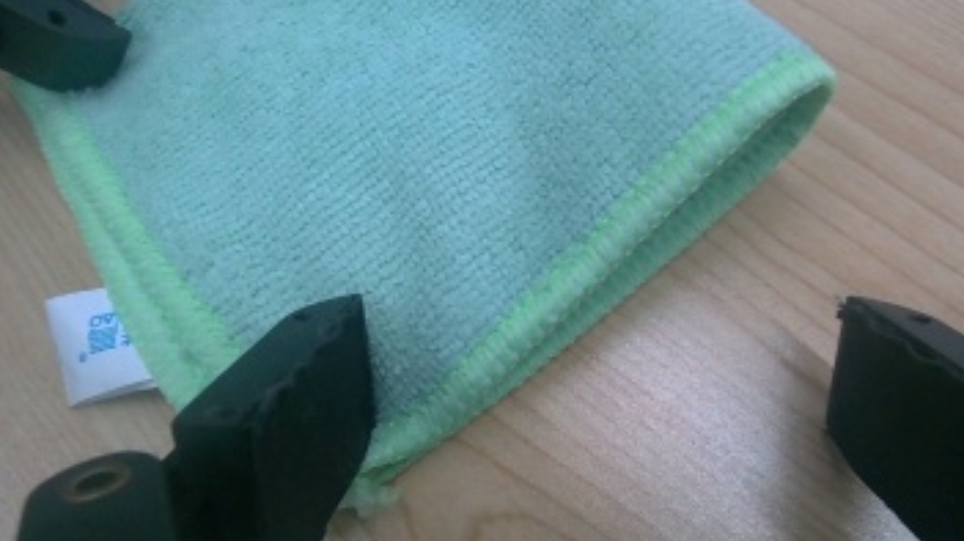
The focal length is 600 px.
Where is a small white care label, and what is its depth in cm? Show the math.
Location: (102, 369)
Endpoints: (59, 353), (128, 336)
Size in pixels = sqrt((128 - 59)^2 + (353 - 336)^2) = 71 px
Actual size ≈ 1.3 cm
Depth = focal length * actual size / size in pixels = 600 * 1.3 / 71 = 11.0 cm
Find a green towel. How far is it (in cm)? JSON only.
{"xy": [449, 141], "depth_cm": 9.5}
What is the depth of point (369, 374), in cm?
8.8
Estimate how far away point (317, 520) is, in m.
0.071
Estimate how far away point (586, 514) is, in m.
0.098
